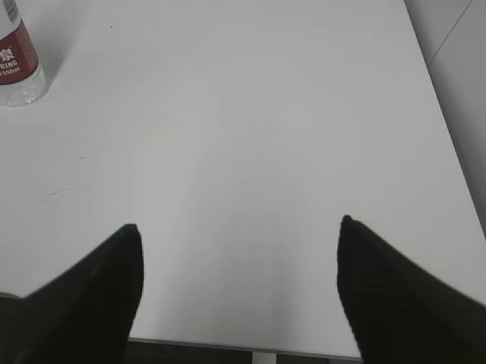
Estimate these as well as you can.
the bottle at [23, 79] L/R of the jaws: left
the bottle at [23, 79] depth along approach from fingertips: 307 mm
